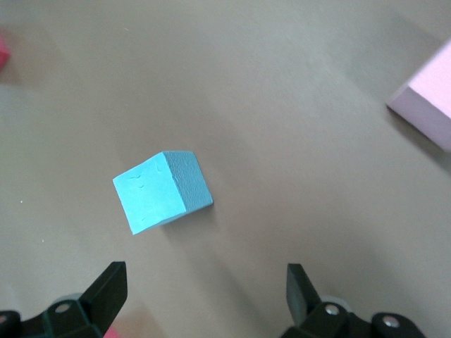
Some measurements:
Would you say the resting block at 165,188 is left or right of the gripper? left
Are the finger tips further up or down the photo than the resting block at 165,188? down
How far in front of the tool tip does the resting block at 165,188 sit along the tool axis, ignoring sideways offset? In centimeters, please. 8.2 centimeters
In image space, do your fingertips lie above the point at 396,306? yes
